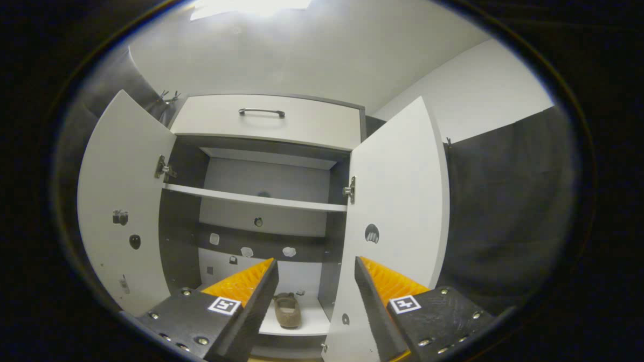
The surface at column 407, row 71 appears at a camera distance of 54.3 inches.
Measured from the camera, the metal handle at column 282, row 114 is 14.9 inches away.
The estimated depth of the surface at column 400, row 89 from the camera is 67.0 inches.
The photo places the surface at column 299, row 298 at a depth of 21.5 inches.
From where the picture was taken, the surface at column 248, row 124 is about 14.2 inches away.
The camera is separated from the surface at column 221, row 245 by 21.0 inches.
